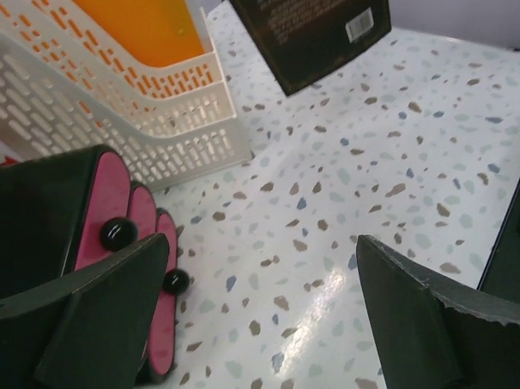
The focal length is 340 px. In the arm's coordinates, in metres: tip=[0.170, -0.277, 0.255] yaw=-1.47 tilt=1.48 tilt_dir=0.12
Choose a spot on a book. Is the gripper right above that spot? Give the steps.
Book: at (310, 25)
Going straight down, the gripper lands at: (315, 349)
Offset right in the image ≈ 0.031 m
Offset up in the image ≈ 0.270 m
Image right, in the arm's axes = (cos(yaw), sin(yaw)) = (cos(-1.47), sin(-1.47)) = (0.101, -0.995)
Image up, in the arm's axes = (-sin(yaw), cos(yaw)) = (0.995, 0.101)
Move = offset right × image right + offset up × image up = 0.031 × (0.101, -0.995) + 0.270 × (0.995, 0.101) = (0.272, -0.004) m
Target = tip + move = (0.170, -0.277) + (0.272, -0.004) = (0.442, -0.281) m
Distance to move = √(0.272² + (-0.004)²) = 0.272 m
Lined up (within 0.02 m)? 0.272 ≥ 0.02, so no
